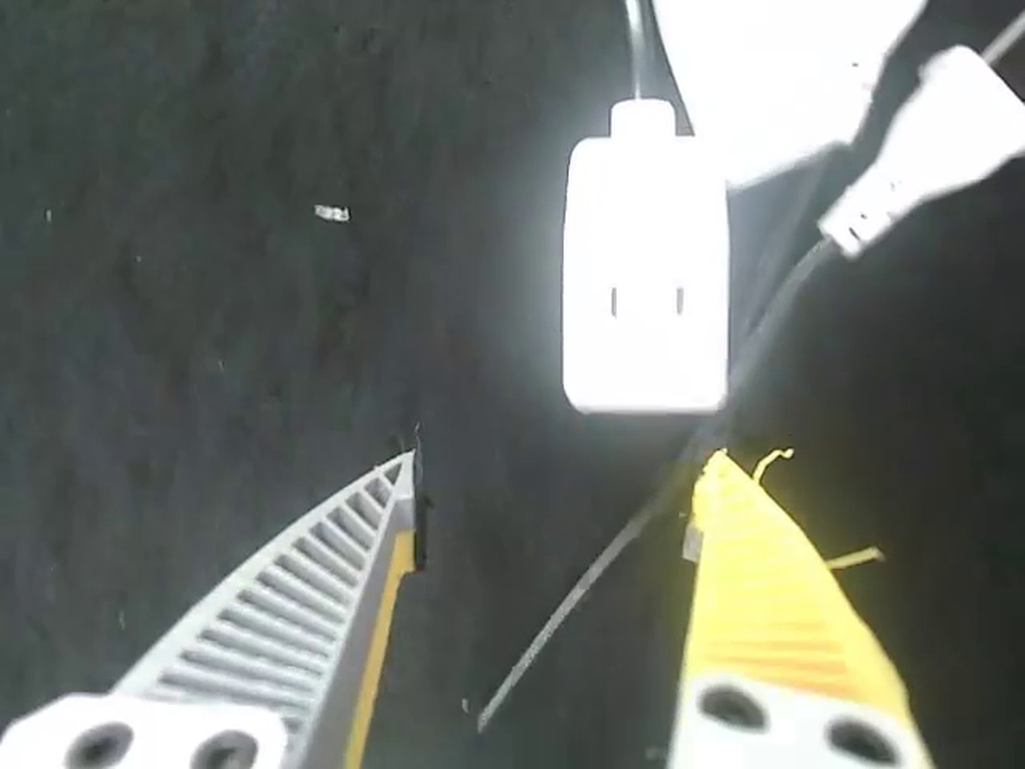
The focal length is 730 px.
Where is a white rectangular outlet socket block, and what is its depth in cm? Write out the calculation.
Pixel: (646, 247)
Endpoints: (645, 100), (645, 410)
Span in pixels = 410 − 100 = 310 px
Actual span ≈ 5.9 cm
Depth = focal length × actual span ÷ span in pixels = 730 × 5.9 ÷ 310 = 13.9 cm
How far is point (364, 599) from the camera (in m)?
0.09
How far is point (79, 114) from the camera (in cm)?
15.5
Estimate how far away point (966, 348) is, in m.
0.14
